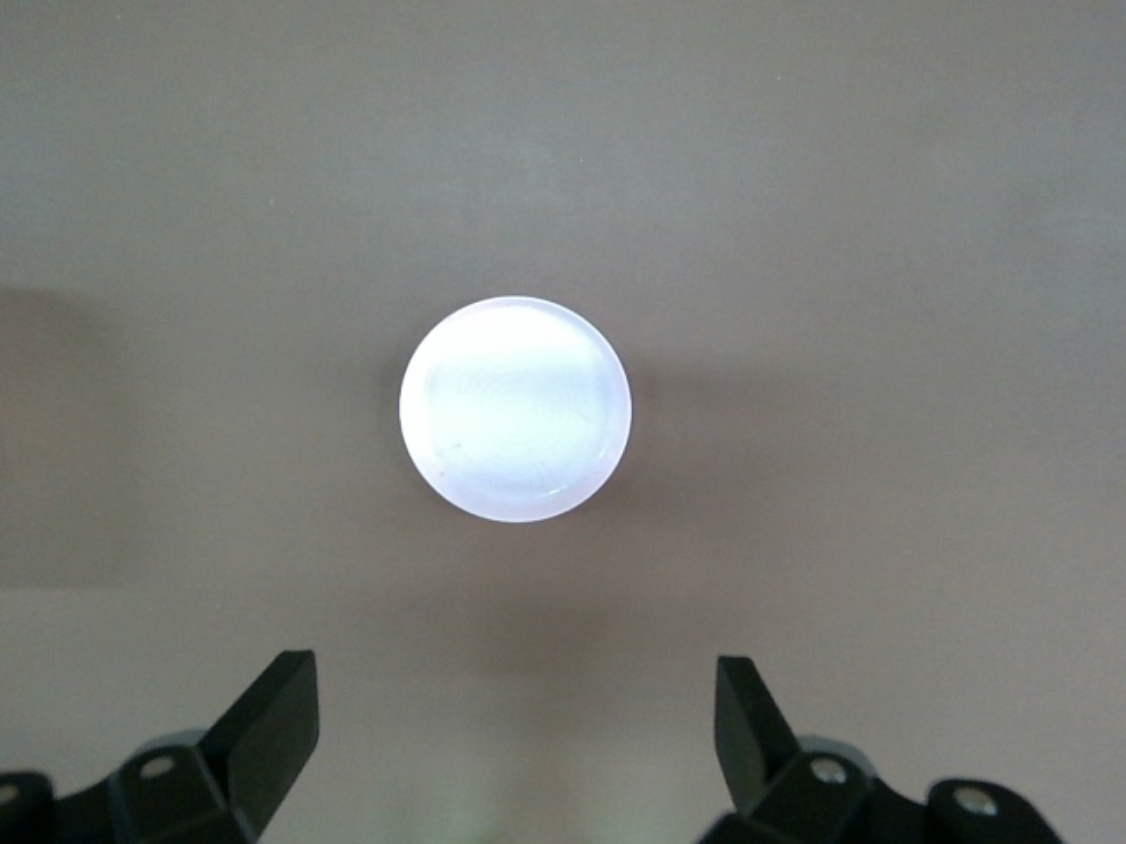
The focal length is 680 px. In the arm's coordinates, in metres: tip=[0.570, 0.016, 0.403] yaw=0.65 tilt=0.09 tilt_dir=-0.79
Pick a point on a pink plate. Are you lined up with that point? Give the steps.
Pink plate: at (514, 410)
Going straight down, the gripper lands at: (543, 400)
Offset right in the picture ≈ -0.024 m
Offset up in the picture ≈ -0.008 m
Picture right, in the arm's axes = (cos(yaw), sin(yaw)) = (cos(0.65), sin(0.65)) = (0.796, 0.605)
Picture up, in the arm's axes = (-sin(yaw), cos(yaw)) = (-0.605, 0.796)
Move = offset right × picture right + offset up × picture up = -0.024 × (0.796, 0.605) + (-0.008) × (-0.605, 0.796) = (-0.014, -0.021) m
Target = tip + move = (0.570, 0.016) + (-0.014, -0.021) = (0.556, -0.005) m
Length of the move = √((-0.014)² + (-0.021)²) = 0.025 m
Lined up (within 0.02 m)? 0.025 ≥ 0.02, so no
